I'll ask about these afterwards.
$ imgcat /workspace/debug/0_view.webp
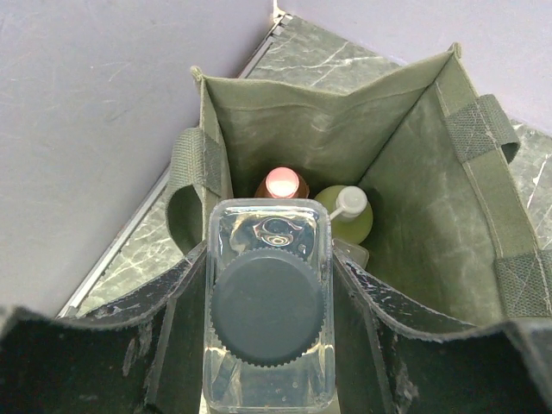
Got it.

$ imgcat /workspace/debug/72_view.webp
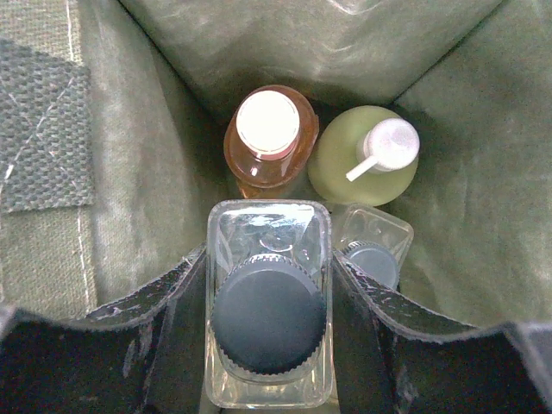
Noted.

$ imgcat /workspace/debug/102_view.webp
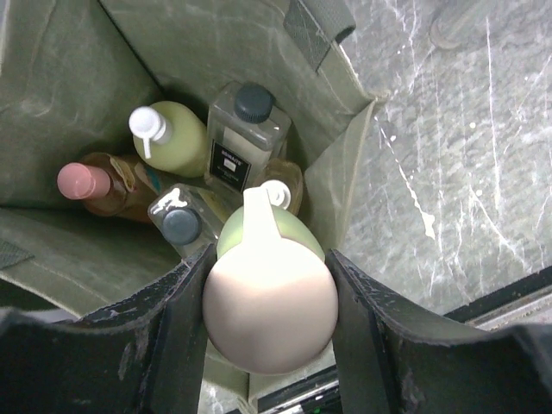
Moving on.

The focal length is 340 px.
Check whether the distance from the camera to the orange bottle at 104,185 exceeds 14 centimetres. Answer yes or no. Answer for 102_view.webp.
yes

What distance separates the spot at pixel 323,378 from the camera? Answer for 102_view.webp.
~48.3 centimetres

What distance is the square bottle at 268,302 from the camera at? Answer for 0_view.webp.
~11.0 centimetres

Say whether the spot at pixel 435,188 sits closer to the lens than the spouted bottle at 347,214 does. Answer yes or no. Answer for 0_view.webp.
yes

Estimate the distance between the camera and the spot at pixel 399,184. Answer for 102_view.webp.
~47.3 centimetres

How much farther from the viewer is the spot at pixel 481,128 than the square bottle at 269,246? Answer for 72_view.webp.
~6.9 centimetres

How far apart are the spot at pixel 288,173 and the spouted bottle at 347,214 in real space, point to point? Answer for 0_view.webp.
~8.1 centimetres

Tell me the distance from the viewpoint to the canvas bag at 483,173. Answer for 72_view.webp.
~20.1 centimetres

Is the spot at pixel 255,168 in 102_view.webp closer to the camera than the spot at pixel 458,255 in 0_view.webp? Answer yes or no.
no

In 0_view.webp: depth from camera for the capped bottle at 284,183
~31.2 centimetres

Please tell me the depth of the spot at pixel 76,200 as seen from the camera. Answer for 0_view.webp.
~40.6 centimetres

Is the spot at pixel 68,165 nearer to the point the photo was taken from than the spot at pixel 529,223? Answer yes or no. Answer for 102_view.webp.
yes

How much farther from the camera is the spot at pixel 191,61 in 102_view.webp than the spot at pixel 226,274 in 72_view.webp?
20.1 centimetres

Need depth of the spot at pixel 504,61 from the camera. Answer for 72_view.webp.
~17.4 centimetres

